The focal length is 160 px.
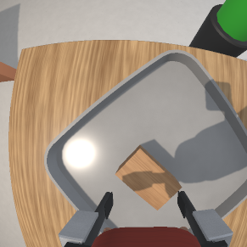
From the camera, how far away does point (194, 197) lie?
18.9 cm

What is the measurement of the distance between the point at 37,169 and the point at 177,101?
0.23 meters

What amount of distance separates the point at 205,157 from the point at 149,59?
0.15 metres

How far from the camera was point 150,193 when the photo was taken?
0.517 ft

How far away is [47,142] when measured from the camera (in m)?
0.22

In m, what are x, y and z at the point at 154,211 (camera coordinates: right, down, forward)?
(0.040, 0.122, 0.195)

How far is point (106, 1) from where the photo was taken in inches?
42.89

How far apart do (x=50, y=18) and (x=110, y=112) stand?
148.5 cm

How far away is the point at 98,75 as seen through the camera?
212mm

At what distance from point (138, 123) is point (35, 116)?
156 millimetres

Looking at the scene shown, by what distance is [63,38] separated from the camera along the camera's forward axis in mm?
1112

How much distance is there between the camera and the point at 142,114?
20.1 cm

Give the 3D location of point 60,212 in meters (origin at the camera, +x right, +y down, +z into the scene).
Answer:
(-0.104, 0.137, 0.213)

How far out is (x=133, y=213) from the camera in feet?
0.65
